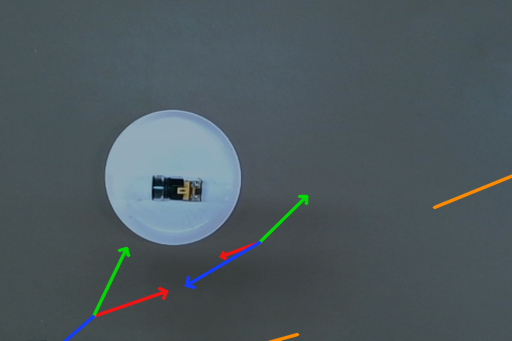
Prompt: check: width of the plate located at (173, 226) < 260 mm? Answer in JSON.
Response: {"answer": true}

